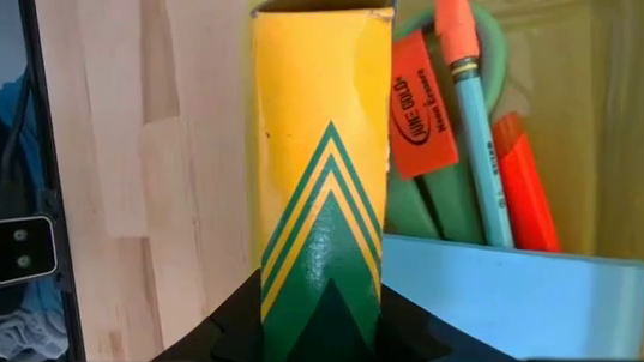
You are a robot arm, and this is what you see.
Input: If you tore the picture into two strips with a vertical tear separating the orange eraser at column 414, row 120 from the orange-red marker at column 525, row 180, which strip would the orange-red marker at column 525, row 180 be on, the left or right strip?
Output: Right.
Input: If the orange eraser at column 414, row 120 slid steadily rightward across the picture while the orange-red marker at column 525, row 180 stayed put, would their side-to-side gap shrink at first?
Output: Yes.
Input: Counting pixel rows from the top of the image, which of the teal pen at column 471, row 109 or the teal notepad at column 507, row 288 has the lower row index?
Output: The teal pen.
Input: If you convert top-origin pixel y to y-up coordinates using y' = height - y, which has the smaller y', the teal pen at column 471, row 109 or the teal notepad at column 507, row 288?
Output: The teal notepad.
